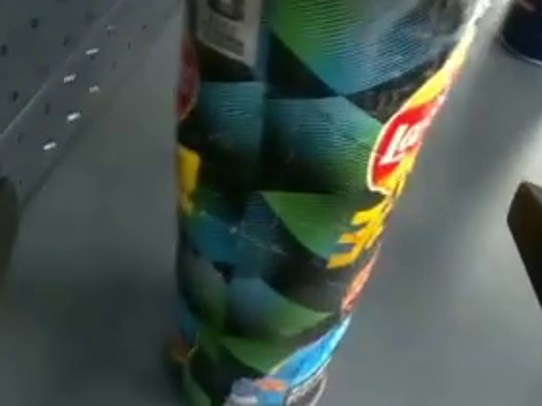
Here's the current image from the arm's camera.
| estimated depth of point x=401, y=144 | 5.8 inches |
| the can seen at x=309, y=160 depth from viewpoint | 5.7 inches |
| Euclidean the can seen at x=309, y=160–point x=300, y=298 | 2.0 inches |
| point x=506, y=185 z-depth | 14.2 inches |
| point x=234, y=142 camera distance | 5.9 inches |
| estimated depth of point x=156, y=26 | 17.5 inches |
| point x=300, y=298 depth (from camera) | 7.2 inches |
| nearer the camera, point x=10, y=86 or point x=263, y=305 | point x=263, y=305 |
